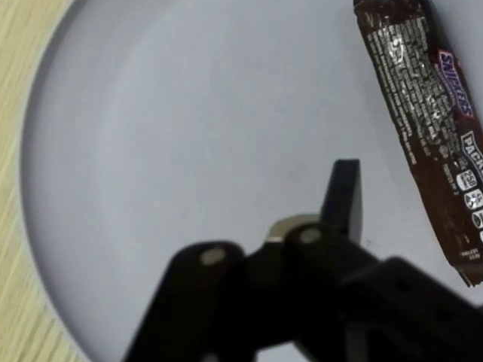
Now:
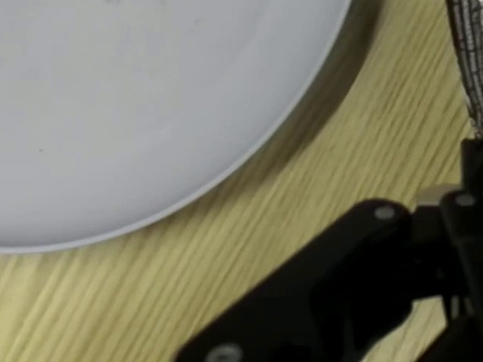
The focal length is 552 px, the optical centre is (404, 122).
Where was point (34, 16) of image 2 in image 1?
hidden
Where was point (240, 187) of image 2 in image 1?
out of view
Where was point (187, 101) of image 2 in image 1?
hidden
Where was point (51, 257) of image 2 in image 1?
out of view
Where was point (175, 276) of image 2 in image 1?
out of view
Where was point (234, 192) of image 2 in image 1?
out of view
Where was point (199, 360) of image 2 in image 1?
on the gripper
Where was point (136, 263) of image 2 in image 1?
out of view
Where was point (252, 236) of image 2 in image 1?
out of view
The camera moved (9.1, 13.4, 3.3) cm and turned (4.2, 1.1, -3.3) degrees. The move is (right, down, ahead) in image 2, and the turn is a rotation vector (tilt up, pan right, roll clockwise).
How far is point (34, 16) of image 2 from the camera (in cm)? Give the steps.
In image 1: hidden, so can't triangulate
Depth ≈ 22.0 cm
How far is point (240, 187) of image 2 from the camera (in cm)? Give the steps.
In image 1: out of view, so can't triangulate
Depth ≈ 21.5 cm
